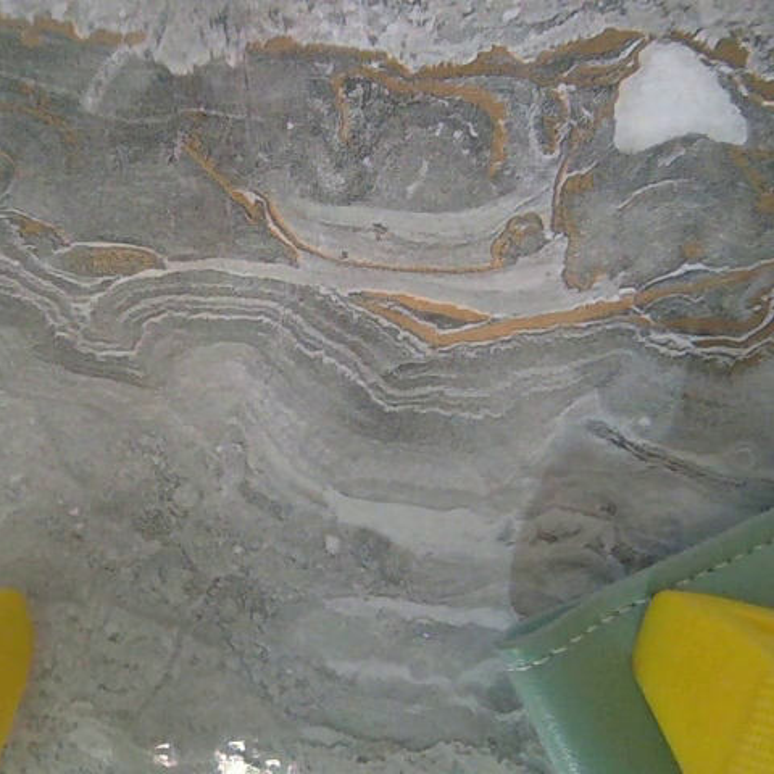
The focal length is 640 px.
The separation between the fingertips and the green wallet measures 34 millimeters.
